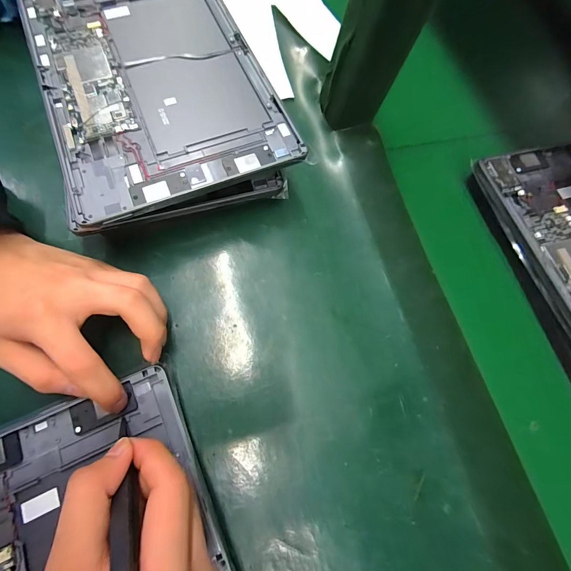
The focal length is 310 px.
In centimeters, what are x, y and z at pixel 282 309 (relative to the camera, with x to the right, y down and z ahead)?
(-0.4, 1.8, 24.7)

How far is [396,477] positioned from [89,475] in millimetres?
190

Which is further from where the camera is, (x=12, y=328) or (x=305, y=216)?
(x=305, y=216)

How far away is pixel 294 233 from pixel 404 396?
0.500 feet

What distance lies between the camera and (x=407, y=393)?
0.783ft

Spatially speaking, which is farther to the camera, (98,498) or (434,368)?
(434,368)

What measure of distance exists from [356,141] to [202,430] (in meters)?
0.28

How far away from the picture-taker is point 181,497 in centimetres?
14.8

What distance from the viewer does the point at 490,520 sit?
22.3 centimetres

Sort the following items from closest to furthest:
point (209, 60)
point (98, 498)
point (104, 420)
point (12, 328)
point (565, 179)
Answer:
point (98, 498), point (12, 328), point (104, 420), point (209, 60), point (565, 179)

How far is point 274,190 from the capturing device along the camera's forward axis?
245mm

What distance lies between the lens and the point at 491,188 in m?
0.29

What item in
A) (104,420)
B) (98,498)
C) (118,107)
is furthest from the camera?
(118,107)

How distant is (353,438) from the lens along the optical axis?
227 mm

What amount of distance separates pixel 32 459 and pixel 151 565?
11.8 centimetres

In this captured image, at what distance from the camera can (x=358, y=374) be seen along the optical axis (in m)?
0.24

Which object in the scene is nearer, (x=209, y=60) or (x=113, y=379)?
(x=113, y=379)

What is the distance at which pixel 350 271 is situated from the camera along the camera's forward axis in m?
0.26

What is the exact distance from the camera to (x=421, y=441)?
0.757 ft

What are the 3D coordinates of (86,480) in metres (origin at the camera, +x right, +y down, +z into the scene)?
(-0.097, 0.094, 0.146)

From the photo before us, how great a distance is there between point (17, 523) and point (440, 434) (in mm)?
272

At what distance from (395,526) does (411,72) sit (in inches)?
19.75

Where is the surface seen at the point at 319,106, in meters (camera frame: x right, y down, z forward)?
(0.033, -0.181, 0.306)
